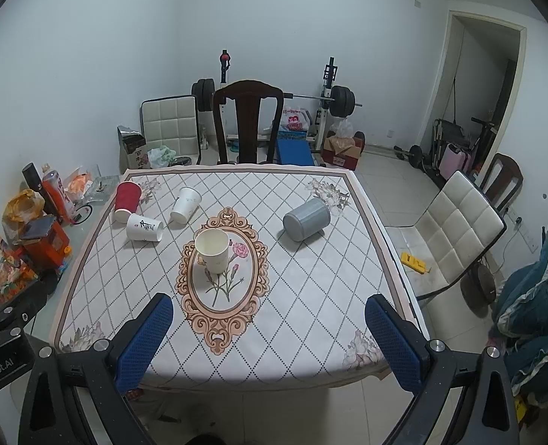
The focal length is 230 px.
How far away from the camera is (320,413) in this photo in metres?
0.775

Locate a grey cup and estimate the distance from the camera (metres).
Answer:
(307, 219), 0.554 metres

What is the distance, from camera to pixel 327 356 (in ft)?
1.274

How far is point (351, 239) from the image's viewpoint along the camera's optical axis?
2.010 ft

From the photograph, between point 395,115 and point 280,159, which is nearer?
point 280,159

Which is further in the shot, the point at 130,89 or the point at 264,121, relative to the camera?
the point at 264,121

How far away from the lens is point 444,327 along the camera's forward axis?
1.065 meters

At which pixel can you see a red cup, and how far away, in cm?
[127,197], 58.0 cm

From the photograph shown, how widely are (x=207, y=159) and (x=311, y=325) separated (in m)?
2.077

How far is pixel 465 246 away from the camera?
0.770 metres

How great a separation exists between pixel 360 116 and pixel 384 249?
90.89 inches

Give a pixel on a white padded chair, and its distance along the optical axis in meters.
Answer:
[454,229], 0.839 meters

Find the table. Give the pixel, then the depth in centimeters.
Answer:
[289, 331], 42.6 centimeters

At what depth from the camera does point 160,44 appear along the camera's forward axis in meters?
1.270

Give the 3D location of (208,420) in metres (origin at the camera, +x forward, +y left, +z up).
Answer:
(0.701, 0.277, -0.857)

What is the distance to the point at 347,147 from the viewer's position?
2122mm

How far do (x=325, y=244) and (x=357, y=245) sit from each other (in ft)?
0.303

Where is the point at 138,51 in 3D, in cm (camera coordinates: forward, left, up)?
(99.5, 85.7, 111.3)

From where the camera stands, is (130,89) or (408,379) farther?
(130,89)

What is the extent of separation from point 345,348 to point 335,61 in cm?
246.4

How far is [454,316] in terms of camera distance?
1111 millimetres

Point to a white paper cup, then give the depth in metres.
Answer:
(213, 250), 0.458 metres
